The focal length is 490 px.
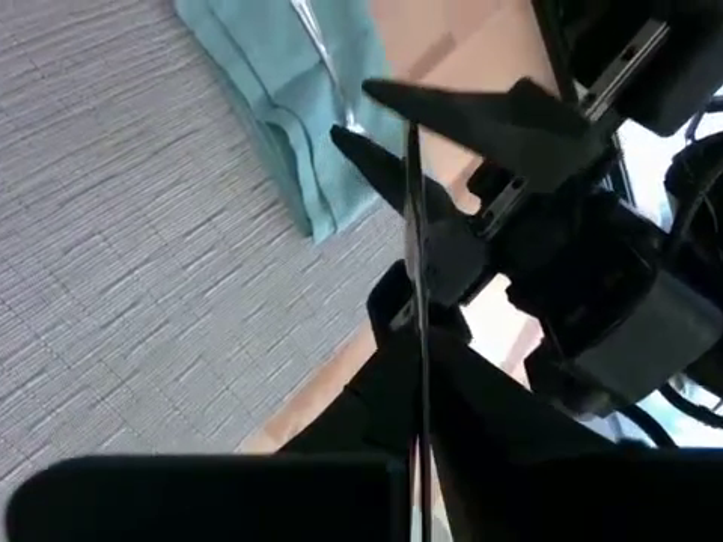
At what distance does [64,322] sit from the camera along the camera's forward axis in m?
0.265

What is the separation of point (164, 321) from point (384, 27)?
10.59 inches

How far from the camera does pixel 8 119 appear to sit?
0.243m

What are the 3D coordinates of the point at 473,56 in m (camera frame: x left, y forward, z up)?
(-0.107, 0.458, 0.204)

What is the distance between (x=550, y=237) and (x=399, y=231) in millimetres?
227

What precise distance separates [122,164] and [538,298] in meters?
0.232

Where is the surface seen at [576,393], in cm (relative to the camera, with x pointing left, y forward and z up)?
(-8.6, 19.1, -4.9)

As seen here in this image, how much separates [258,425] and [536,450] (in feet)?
1.052

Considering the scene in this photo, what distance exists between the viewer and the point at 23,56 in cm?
24.5

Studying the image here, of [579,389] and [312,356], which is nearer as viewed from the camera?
[579,389]

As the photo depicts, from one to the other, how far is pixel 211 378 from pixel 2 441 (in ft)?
0.363

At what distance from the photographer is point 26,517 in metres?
0.035

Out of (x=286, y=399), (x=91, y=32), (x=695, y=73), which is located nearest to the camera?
(x=695, y=73)

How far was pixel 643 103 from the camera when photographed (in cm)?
17.5

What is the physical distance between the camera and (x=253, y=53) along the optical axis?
1.014 feet

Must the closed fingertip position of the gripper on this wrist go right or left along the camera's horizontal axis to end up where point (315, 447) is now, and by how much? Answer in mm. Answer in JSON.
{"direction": "left", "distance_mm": 21}

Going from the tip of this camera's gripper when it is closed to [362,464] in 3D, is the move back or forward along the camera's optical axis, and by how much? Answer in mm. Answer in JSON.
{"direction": "back", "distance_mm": 74}

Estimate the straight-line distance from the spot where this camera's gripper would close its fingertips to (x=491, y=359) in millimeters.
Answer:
461

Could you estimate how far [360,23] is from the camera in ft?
1.167

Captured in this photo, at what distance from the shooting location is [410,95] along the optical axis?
176 millimetres

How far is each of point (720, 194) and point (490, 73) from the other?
0.298 m

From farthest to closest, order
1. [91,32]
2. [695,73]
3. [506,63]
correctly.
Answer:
1. [506,63]
2. [91,32]
3. [695,73]

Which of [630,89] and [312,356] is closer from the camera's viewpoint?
[630,89]

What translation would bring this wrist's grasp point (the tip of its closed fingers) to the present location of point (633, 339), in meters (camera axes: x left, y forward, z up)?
(-0.084, 0.065, -0.006)

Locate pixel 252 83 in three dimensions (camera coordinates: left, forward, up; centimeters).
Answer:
(6.9, 31.3, 11.9)

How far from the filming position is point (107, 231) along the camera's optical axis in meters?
0.275

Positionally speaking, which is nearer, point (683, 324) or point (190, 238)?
point (683, 324)
